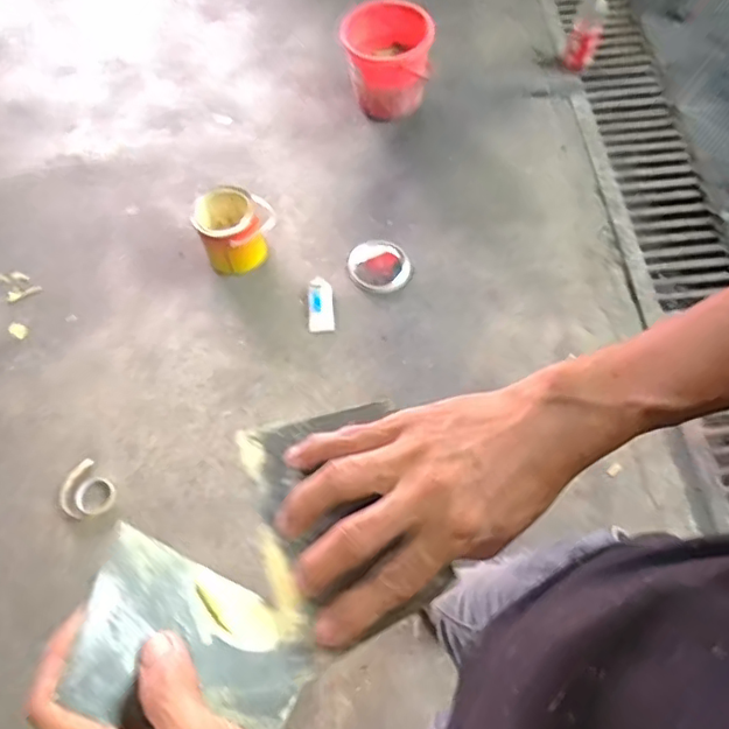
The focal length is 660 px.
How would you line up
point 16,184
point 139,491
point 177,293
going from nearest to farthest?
point 139,491 < point 177,293 < point 16,184

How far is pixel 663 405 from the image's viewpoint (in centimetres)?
34.4

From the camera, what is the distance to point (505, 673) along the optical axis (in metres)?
0.40

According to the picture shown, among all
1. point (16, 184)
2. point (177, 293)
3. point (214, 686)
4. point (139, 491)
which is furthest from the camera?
point (16, 184)

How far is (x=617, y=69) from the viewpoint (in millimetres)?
2006

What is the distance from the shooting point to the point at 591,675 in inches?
12.69

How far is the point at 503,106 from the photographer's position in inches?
77.27

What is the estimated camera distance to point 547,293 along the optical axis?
1624 millimetres

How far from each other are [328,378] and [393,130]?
0.86 meters

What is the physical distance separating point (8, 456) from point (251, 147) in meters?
1.04

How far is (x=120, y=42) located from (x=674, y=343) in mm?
2197

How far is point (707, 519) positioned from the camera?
56.20 inches

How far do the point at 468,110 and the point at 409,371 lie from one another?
92.8 centimetres

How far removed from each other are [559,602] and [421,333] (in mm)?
1168

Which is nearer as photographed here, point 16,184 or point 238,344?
point 238,344

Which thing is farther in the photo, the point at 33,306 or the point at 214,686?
the point at 33,306

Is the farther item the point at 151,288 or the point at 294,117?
the point at 294,117

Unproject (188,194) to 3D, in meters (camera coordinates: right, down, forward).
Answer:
(-0.481, -0.464, 1.798)

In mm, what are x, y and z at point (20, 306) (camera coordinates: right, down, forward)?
(-883, -149, 1681)

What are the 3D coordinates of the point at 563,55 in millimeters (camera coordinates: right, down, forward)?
(599, -928, 2004)

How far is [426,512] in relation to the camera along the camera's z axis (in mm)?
325

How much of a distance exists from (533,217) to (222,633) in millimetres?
1587

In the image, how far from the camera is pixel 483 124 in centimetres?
193.8
